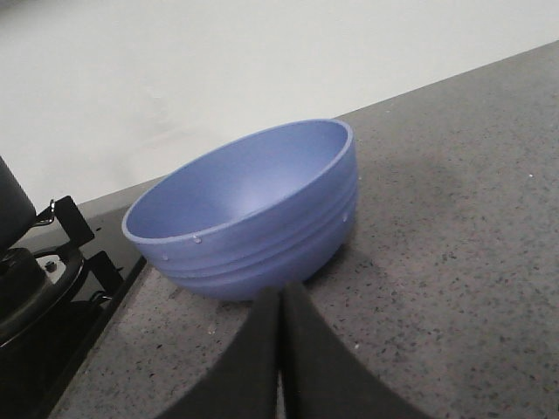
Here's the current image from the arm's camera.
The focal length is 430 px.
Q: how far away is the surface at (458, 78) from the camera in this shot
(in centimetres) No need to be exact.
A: 52
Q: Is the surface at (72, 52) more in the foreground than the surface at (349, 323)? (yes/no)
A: No.
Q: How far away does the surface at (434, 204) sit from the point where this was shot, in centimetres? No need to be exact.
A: 29
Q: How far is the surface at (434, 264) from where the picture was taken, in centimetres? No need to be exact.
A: 24
